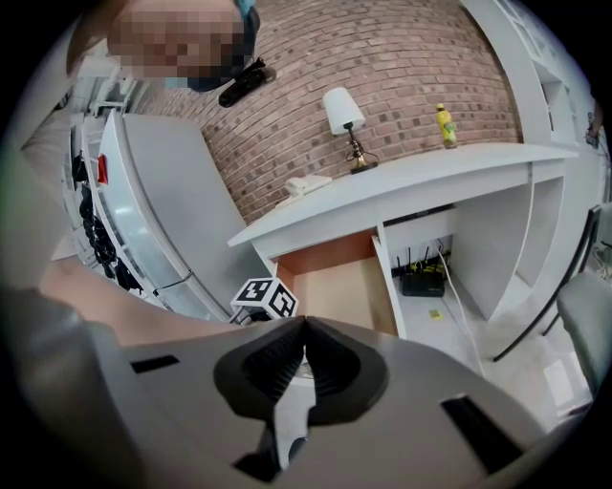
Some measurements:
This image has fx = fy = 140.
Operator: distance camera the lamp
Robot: 45.4 centimetres
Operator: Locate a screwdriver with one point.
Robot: I don't see a screwdriver.
